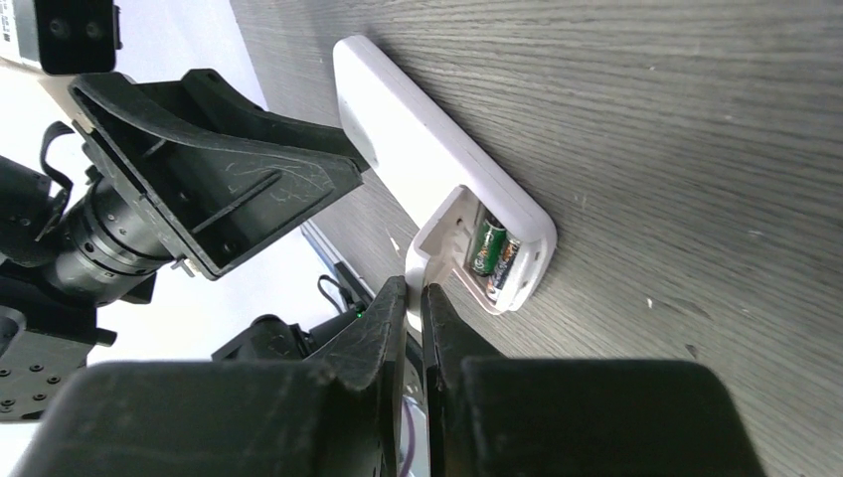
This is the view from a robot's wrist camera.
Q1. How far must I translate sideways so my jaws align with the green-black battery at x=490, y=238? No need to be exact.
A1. My estimate is 3 cm to the right.

